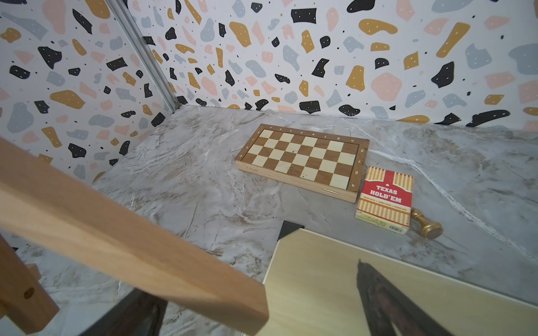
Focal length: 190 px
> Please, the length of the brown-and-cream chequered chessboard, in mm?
Approx. 236 mm.
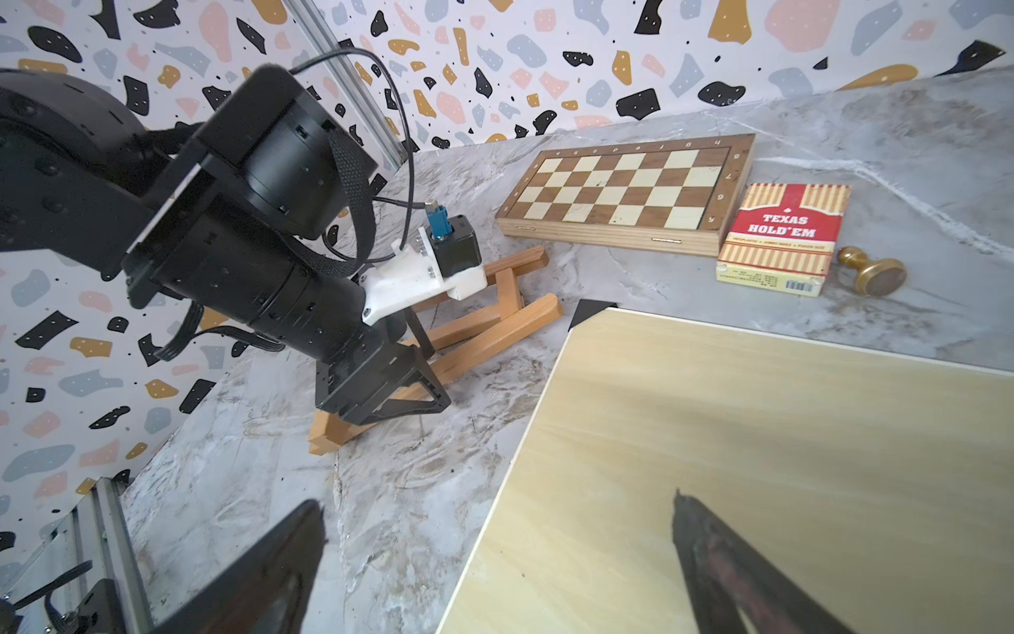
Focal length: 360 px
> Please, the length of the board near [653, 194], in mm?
Approx. 239 mm.
